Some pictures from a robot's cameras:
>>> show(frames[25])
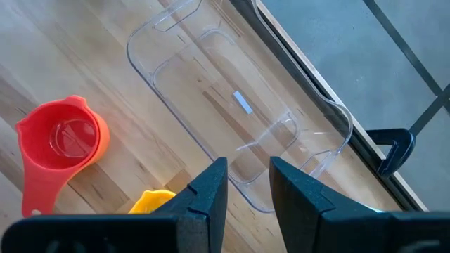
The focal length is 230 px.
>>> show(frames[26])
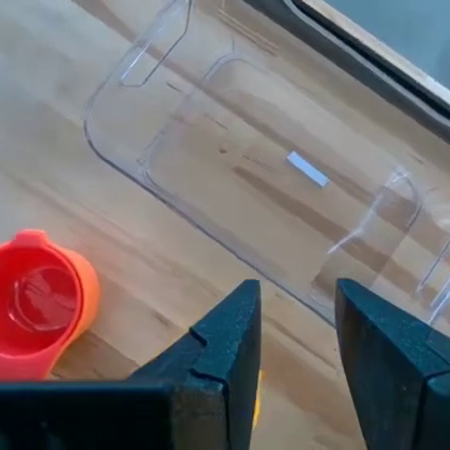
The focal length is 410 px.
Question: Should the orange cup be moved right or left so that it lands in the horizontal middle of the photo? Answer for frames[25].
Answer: Right

